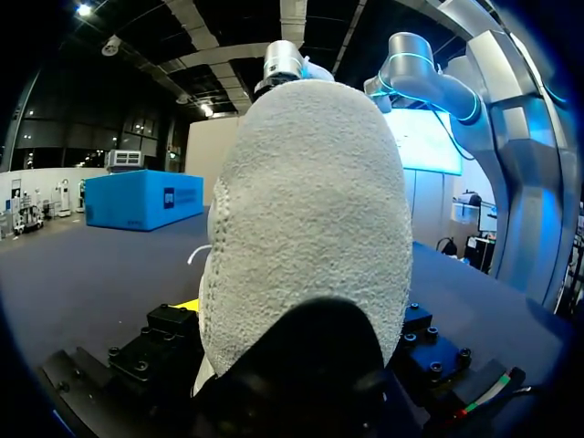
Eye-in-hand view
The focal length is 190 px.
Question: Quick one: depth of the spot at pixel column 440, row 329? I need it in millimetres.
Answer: 104 mm or so.

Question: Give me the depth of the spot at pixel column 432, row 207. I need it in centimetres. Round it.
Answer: The camera is 210 cm from the spot at pixel column 432, row 207.

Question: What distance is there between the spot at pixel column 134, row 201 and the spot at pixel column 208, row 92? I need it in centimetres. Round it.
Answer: That's roughly 614 cm.

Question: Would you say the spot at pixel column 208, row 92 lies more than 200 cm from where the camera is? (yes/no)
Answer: Yes.

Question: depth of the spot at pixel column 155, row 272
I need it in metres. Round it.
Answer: Roughly 0.18 m from the viewpoint.

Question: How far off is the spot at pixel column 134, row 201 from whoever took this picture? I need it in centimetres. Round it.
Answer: The camera is 34 cm from the spot at pixel column 134, row 201.

